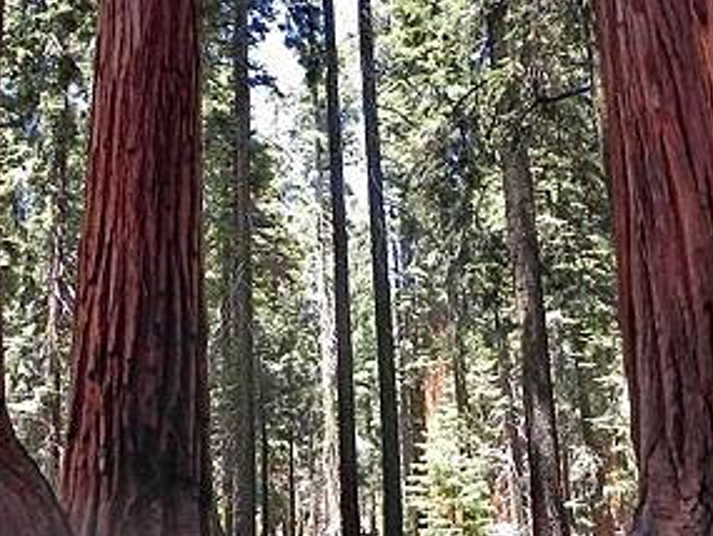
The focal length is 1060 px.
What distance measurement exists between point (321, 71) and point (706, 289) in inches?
482

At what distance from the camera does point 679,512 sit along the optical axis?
5.60 metres

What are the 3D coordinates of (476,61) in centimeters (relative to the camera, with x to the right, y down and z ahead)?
(151, -259, 1308)

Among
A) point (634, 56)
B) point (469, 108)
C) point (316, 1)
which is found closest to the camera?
point (634, 56)

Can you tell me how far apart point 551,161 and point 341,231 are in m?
3.38

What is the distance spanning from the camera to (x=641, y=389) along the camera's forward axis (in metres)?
6.13

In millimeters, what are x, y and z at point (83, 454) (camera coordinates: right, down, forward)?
(-2065, 1400, 8207)

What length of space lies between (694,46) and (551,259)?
11.3 meters

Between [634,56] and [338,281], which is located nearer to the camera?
[634,56]

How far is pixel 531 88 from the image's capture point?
37.4ft

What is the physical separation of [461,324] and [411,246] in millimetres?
7983

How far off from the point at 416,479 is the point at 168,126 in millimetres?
19063

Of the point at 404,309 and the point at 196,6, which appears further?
the point at 404,309

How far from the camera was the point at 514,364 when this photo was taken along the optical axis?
24.6 meters

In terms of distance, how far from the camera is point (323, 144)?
95.7ft

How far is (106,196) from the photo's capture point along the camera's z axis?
8548mm

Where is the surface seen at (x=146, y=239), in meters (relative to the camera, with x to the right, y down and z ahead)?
(-1.67, -0.24, 8.46)

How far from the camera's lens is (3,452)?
618 centimetres

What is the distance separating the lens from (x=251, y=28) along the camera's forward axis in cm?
1707

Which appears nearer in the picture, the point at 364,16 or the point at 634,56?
the point at 634,56

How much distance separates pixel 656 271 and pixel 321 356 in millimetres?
31072

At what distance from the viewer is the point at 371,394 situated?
3896 cm

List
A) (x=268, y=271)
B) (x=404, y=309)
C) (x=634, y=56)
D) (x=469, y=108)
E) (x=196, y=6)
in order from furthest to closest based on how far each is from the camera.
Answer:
(x=404, y=309)
(x=268, y=271)
(x=469, y=108)
(x=196, y=6)
(x=634, y=56)
